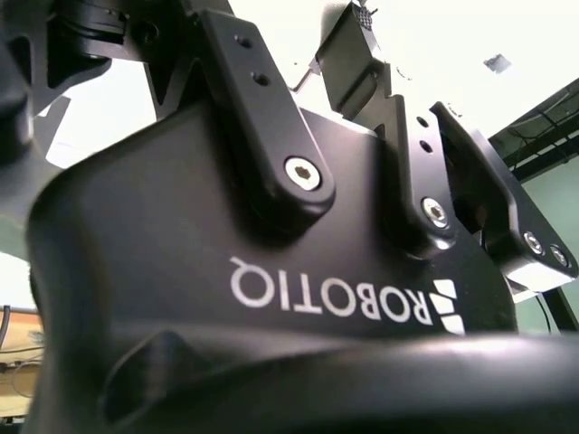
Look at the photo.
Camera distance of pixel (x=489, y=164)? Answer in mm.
124 millimeters
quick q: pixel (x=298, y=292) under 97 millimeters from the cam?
Yes
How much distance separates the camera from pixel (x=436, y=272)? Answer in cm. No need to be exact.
9 centimeters
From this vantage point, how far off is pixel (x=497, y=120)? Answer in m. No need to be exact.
0.18 meters
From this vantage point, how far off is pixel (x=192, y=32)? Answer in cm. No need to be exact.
10 centimeters
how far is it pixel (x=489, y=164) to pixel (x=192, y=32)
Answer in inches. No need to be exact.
4 inches
